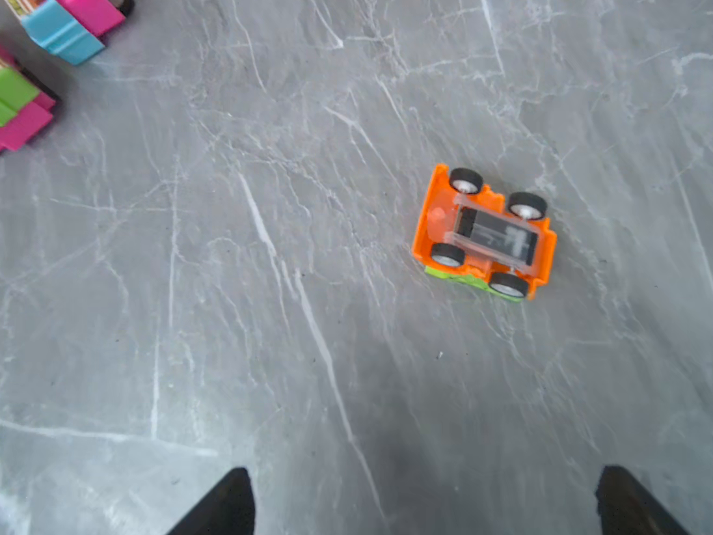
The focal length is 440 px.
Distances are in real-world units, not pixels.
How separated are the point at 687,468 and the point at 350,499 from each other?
0.119m

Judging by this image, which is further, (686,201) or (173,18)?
(173,18)

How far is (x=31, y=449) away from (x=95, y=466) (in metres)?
0.020

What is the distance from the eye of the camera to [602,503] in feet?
0.296

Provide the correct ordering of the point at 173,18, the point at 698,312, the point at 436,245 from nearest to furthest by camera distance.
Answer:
1. the point at 436,245
2. the point at 698,312
3. the point at 173,18

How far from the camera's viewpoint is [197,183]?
0.173m

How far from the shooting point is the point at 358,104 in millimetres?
177

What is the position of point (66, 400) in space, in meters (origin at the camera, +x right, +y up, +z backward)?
(-0.091, -0.039, -0.161)

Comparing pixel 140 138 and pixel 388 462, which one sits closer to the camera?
pixel 388 462

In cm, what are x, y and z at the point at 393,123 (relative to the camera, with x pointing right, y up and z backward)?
(1.6, 5.5, -17.4)

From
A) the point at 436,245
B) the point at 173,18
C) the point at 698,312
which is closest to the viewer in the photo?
the point at 436,245

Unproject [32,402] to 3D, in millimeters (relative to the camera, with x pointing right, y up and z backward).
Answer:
(-101, -40, -162)

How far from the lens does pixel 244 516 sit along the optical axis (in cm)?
9.9

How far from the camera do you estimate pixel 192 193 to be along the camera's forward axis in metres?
0.173

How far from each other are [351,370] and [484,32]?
14.4cm

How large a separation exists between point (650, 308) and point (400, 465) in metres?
0.109

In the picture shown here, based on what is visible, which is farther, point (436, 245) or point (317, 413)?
point (317, 413)

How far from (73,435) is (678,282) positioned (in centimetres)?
21.9

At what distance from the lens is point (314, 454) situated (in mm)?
153

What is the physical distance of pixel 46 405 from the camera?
16.1cm

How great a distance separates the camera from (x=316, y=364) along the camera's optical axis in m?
0.158

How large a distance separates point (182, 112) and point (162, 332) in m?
0.078

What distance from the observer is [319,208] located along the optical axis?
6.66 inches
